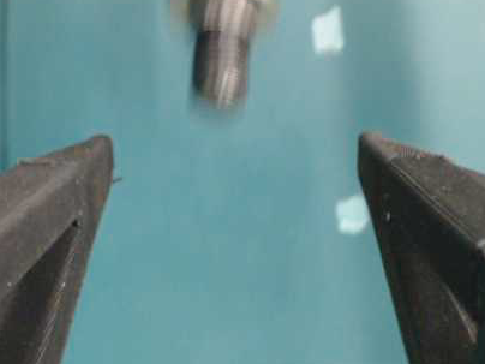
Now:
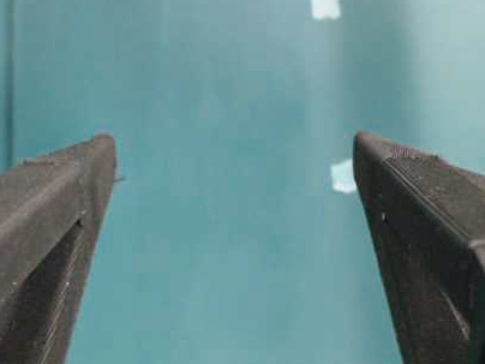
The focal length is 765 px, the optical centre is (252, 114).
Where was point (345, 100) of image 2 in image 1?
[350, 134]
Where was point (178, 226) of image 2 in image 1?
[180, 266]
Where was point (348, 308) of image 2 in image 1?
[356, 350]
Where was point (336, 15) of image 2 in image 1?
[340, 44]
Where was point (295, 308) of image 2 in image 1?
[302, 350]
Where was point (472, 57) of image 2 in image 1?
[480, 88]
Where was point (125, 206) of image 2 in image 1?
[126, 245]
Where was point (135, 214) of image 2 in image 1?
[136, 254]
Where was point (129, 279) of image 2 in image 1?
[130, 321]
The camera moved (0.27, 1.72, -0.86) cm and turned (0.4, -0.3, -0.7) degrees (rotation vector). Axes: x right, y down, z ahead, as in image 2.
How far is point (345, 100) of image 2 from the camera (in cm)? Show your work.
Match in image 1: (350, 134)
Lens distortion: small
Without the rotation = (350, 134) rotated by (-0.4, 0.3, 0.7) degrees = (354, 141)
Disparity in y = 141 - 100 = 41 px
Pixels from centre = 141 - 114 = 27 px
Depth = (focal length × move down - pixels from centre × move ahead) / disparity = (765 × 1.72 - 27 × (-0.86)) / 41 = (1315.8 - (-23.22)) / 41 = 1339.02 / 41 = 32.7 cm
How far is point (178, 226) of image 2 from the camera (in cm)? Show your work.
Match in image 1: (180, 266)
Lens distortion: small
Without the rotation = (180, 266) rotated by (-0.4, 0.3, 0.7) degrees = (182, 271)
Disparity in y = 271 - 226 = 45 px
Pixels from centre = 271 - 114 = 157 px
Depth = (focal length × move down - pixels from centre × move ahead) / disparity = (765 × 1.72 - 157 × (-0.86)) / 45 = (1315.8 - (-135.02)) / 45 = 1450.82 / 45 = 32.2 cm
